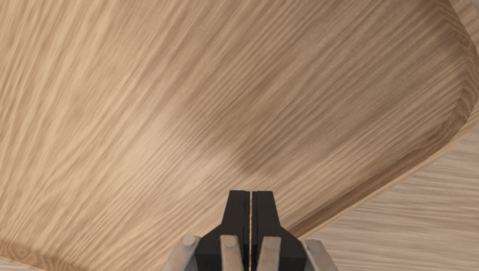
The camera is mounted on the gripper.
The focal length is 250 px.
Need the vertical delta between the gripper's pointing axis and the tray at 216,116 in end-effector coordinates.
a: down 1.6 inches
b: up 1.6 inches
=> b
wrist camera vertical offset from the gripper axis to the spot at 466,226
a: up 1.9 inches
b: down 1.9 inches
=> b
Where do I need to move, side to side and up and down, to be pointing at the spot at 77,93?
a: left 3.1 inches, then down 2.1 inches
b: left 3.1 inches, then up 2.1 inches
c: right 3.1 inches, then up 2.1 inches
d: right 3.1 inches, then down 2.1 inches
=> b
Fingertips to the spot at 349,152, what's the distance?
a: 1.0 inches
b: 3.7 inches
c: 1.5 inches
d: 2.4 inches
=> d
